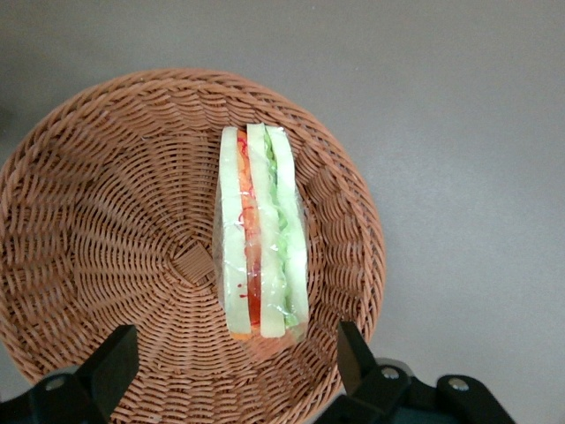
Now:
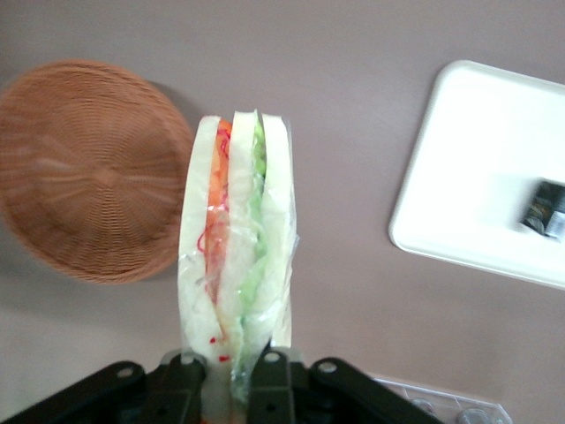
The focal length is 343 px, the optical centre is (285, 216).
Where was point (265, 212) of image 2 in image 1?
moved
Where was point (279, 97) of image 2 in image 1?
[493, 226]
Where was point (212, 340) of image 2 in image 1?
moved
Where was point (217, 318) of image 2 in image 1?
moved
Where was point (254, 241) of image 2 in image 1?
moved
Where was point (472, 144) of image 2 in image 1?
out of view
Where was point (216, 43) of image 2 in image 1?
[437, 122]
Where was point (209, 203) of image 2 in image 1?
moved
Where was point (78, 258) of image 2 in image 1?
hidden
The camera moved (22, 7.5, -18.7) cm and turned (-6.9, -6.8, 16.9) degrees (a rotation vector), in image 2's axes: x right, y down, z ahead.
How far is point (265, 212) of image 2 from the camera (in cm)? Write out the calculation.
Same point in image 1: it moved, so can't triangulate
Depth by eye: about 12.1 cm
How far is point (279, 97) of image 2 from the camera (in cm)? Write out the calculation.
Same point in image 1: (493, 226)
Lens distortion: small
Without the rotation = (493, 226) rotated by (6.9, 6.8, -16.9) degrees = (543, 111)
Parallax in x = 543 - 279 = 264 px
Pixels from centre = 543 - 285 = 258 px
Depth = (focal length * move right - pixels from centre * move ahead) / parallax = (343 * 22 - 258 * (-18.7)) / 264 = (7546 - (-4824.6)) / 264 = 12370.6 / 264 = 46.9 cm
